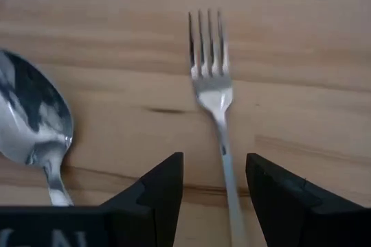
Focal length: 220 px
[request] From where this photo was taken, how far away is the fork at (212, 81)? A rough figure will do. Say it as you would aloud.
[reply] thirteen centimetres
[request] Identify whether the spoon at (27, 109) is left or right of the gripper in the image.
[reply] left
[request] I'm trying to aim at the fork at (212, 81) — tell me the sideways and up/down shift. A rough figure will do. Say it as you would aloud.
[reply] left by zero centimetres, then up by four centimetres
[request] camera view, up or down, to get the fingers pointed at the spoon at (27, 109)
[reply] up
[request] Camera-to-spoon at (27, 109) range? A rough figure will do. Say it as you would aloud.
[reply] eleven centimetres
